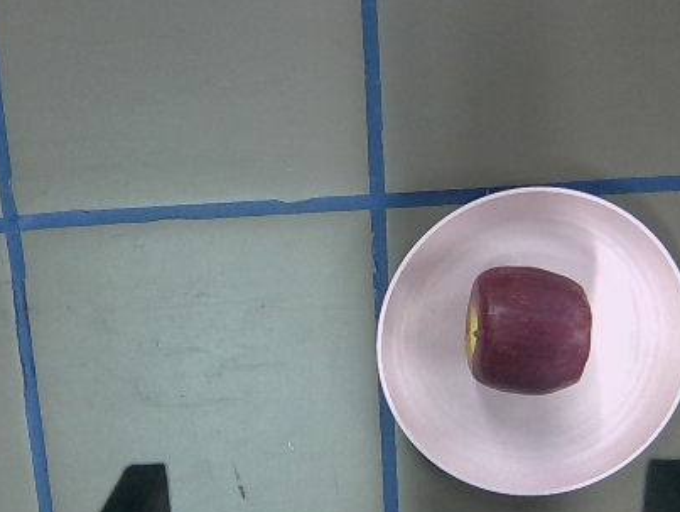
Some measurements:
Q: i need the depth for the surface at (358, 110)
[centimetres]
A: 50.4 centimetres
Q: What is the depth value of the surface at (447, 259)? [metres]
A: 0.503 metres
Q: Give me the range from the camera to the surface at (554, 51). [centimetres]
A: 49.5 centimetres
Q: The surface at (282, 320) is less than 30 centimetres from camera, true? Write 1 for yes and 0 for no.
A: 0
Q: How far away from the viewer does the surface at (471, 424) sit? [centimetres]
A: 51.9 centimetres
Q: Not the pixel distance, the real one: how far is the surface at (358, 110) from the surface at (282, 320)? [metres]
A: 0.144 metres
